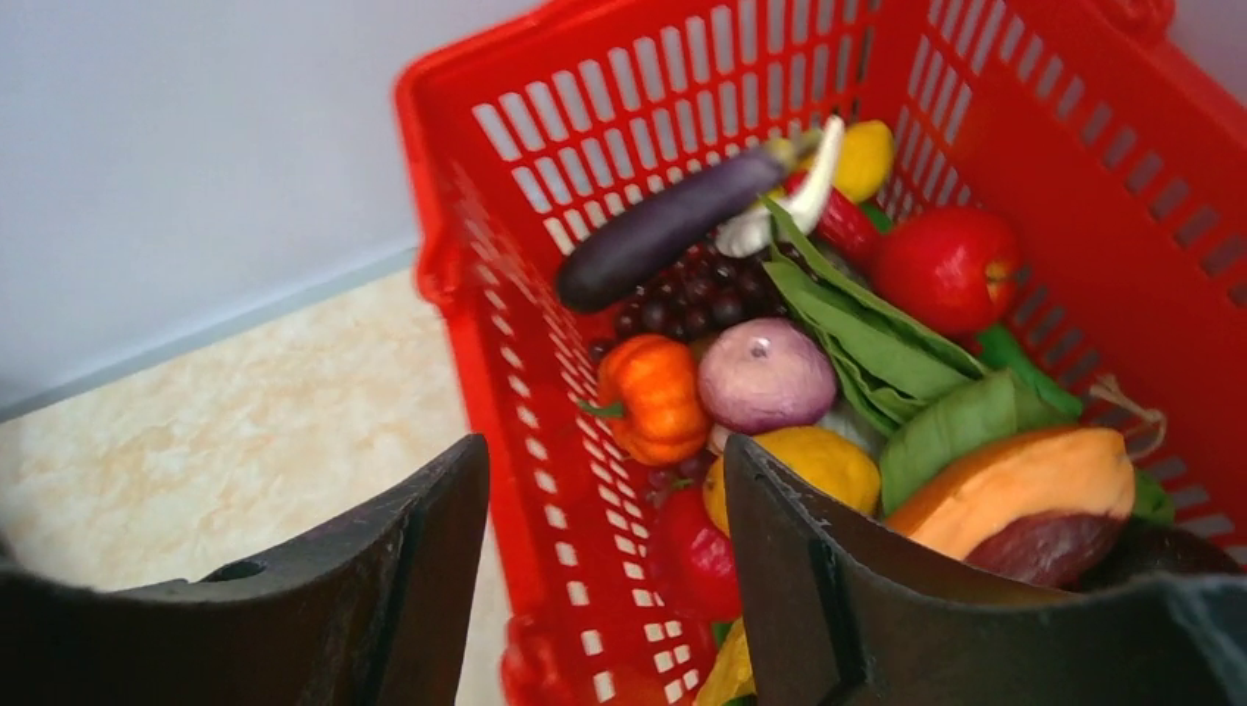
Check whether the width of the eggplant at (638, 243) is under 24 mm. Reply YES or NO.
NO

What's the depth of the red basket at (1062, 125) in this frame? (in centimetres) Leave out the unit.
30.0

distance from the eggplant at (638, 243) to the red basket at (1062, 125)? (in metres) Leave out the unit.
0.237

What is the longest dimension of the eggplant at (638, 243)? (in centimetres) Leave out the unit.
18.4

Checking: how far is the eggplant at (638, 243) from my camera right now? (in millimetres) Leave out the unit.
423

